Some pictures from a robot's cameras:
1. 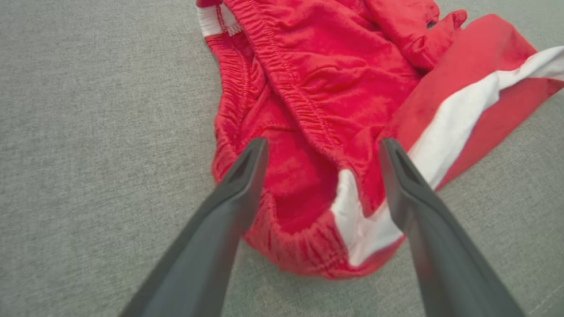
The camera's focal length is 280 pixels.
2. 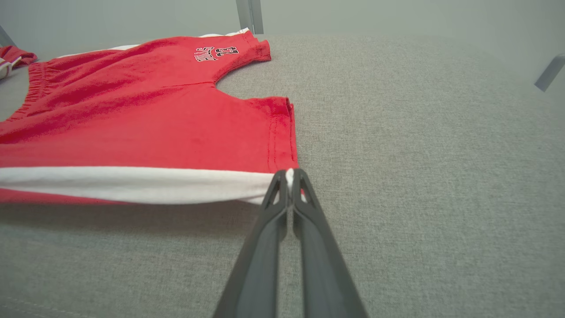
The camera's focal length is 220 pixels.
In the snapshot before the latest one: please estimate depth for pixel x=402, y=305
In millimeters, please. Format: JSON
{"result_mm": 135}
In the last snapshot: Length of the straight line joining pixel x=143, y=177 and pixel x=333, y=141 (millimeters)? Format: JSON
{"result_mm": 145}
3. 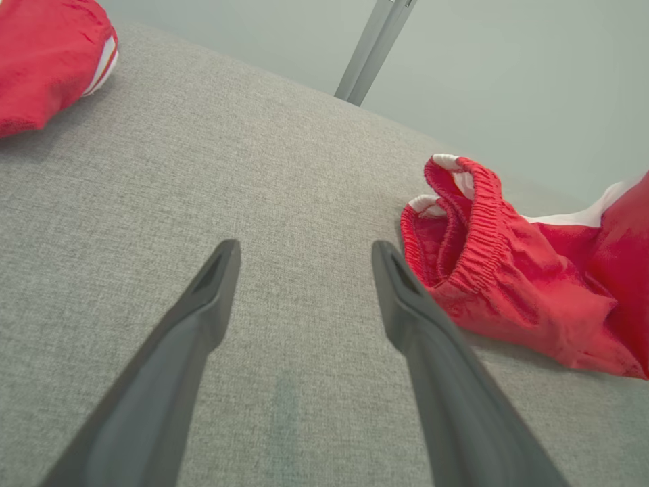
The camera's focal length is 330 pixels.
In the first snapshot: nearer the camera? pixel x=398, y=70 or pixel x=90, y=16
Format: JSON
{"result": "pixel x=398, y=70"}
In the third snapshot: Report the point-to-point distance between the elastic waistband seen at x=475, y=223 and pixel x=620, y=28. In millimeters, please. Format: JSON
{"result_mm": 820}
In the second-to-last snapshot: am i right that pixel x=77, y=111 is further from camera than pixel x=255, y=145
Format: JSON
{"result": true}
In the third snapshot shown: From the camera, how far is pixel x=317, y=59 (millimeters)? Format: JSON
{"result_mm": 660}
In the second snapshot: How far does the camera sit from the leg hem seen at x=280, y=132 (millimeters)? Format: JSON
{"result_mm": 185}
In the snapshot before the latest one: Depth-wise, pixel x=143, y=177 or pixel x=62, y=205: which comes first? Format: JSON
{"result": "pixel x=143, y=177"}
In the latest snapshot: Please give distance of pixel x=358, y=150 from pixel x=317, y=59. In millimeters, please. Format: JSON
{"result_mm": 460}
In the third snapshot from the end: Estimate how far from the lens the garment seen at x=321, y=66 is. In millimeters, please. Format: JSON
{"result_mm": 172}
